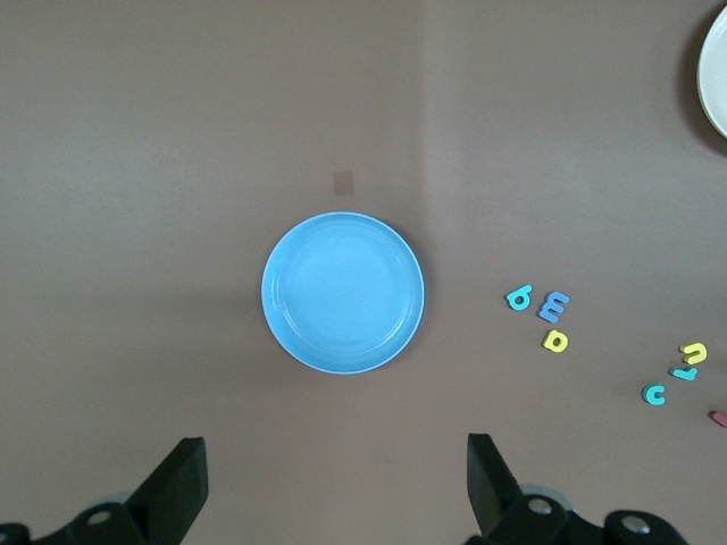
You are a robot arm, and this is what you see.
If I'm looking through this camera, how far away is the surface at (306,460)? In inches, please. Estimated at 22.9in.
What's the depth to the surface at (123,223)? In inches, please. About 22.2in from the camera.
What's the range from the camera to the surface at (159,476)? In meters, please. Maybe 0.122m.
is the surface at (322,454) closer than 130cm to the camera Yes
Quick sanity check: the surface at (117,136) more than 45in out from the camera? No
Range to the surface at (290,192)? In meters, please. Its depth is about 0.546m.
